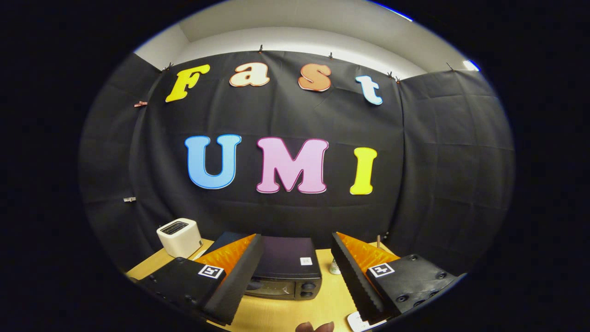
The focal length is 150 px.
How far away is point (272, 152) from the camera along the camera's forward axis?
0.740 metres

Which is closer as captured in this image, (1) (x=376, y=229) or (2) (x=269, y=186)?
(2) (x=269, y=186)

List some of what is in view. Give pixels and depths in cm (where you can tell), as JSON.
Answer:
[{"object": "plain white ceiling", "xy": [295, 14]}, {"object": "wooden counter", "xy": [286, 313]}, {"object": "toaster oven", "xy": [288, 272], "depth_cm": 29.9}, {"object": "white toaster", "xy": [179, 236], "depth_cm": 40.7}]

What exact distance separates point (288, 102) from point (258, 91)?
18.5cm

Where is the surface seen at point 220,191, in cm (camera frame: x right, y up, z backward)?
(-41.2, -11.7, -71.1)

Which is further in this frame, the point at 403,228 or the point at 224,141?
the point at 403,228

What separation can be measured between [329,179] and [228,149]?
0.557 meters

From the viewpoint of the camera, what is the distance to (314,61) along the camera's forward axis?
2.366 ft

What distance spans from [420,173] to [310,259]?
0.916 metres

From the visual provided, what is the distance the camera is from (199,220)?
2.287 feet

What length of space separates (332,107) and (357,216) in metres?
0.761

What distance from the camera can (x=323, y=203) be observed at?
808mm

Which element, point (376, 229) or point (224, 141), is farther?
point (376, 229)

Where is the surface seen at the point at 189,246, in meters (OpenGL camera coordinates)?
(-0.492, -0.383, -0.460)

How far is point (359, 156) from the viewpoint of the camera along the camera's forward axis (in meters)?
0.826

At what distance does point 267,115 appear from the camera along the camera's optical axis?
2.353 ft

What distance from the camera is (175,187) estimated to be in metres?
0.650

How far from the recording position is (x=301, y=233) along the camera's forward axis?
2.622ft
